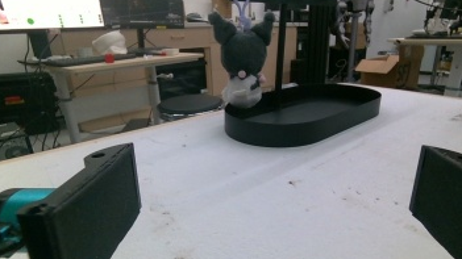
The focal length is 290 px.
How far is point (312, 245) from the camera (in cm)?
18.6
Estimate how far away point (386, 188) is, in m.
0.248
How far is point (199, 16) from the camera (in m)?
2.942
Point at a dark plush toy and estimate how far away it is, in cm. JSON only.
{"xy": [245, 44], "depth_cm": 37.5}
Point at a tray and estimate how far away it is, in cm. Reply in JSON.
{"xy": [299, 115], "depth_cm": 46.5}
